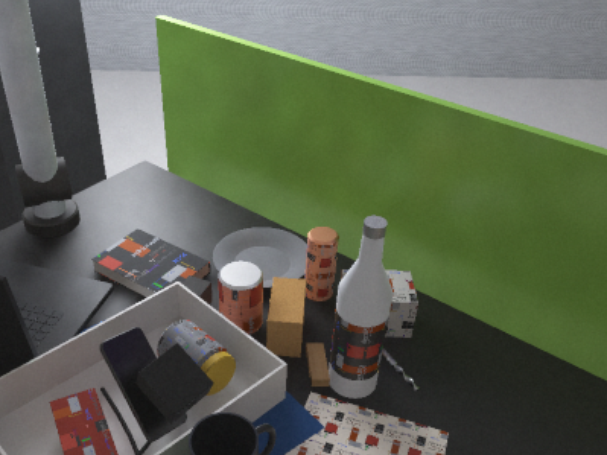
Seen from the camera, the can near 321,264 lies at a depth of 112.7 cm.
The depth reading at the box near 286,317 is 102.9 cm.
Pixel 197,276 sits 119.7 cm from the camera.
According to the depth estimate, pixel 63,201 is 130.3 cm from the camera.
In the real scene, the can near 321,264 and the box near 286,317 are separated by 13.8 cm, point to point.
